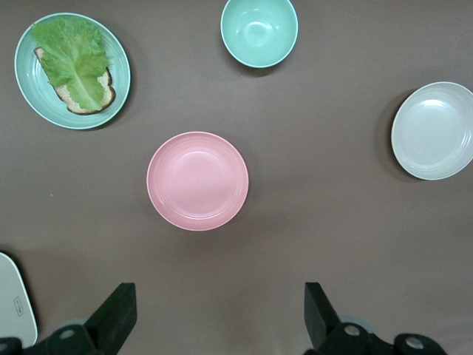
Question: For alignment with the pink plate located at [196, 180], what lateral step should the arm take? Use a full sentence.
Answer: The sideways correction needed to align the end effector with the pink plate is 7.5 centimetres left.

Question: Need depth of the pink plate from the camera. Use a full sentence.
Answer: The pink plate appears at a camera distance of 58.2 centimetres.

